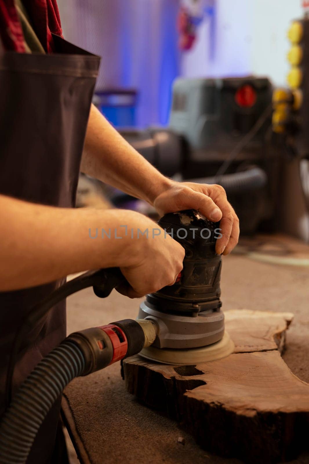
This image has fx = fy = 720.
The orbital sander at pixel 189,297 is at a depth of 110.0 cm.
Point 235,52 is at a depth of 245.9 cm.
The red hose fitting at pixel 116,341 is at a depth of 102.6 cm.
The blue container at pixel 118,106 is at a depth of 284.6 cm.
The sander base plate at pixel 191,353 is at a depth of 110.5 cm.
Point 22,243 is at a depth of 88.3 cm.
